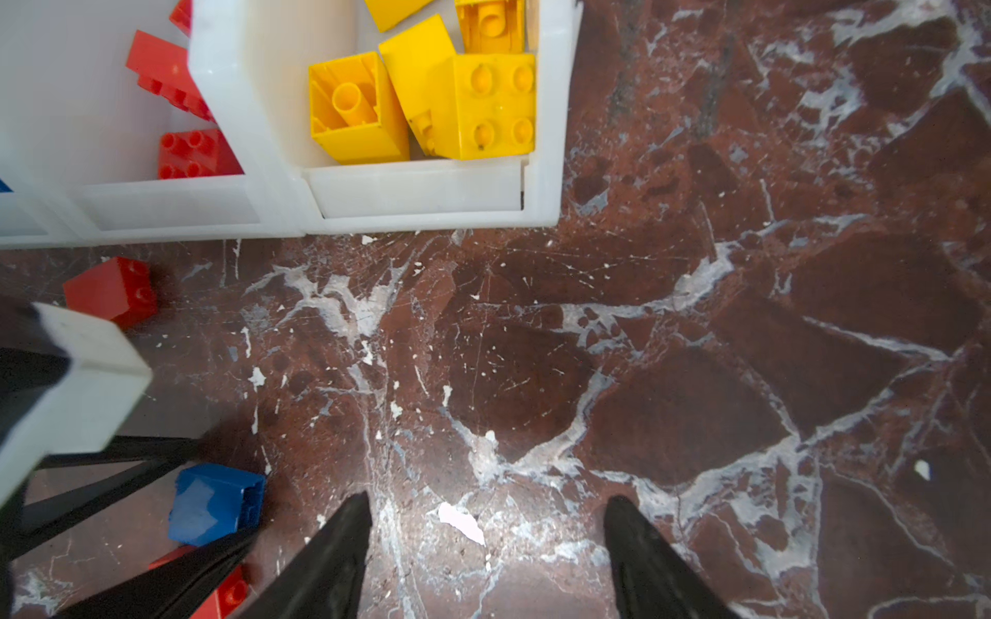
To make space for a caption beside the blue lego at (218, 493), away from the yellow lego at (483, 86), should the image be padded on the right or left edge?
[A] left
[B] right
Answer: [A]
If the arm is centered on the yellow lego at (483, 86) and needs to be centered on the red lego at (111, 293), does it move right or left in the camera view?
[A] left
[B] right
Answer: [A]
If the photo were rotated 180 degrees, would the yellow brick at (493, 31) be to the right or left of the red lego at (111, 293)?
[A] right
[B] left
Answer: [B]
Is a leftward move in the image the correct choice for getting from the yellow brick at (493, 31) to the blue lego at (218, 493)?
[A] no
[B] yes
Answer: [B]
